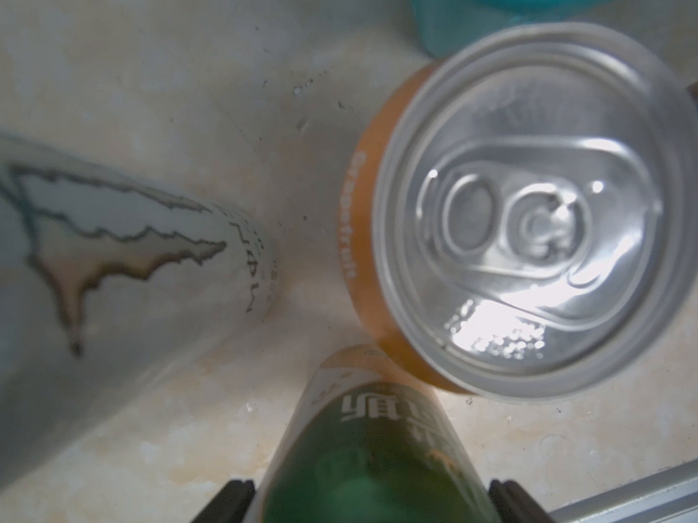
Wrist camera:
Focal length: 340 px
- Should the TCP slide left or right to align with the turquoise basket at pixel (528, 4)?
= right
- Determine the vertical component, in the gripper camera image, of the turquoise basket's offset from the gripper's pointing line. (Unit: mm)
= up by 104
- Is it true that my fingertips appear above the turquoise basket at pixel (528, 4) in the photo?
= no
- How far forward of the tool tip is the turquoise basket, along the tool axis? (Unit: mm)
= 11
